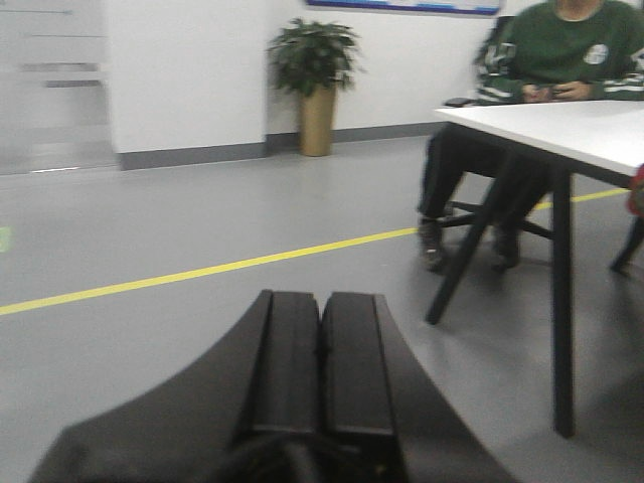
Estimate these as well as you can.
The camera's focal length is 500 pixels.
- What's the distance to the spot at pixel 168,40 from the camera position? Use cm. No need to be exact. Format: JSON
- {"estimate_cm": 303}
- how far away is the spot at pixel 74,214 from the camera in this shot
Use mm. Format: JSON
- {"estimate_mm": 2572}
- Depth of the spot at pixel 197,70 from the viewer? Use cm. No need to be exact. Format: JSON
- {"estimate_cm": 319}
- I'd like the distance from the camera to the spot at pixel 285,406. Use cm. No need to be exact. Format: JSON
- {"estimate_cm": 8}
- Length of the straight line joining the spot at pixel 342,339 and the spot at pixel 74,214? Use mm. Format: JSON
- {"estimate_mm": 2752}
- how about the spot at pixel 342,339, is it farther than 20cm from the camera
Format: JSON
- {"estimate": false}
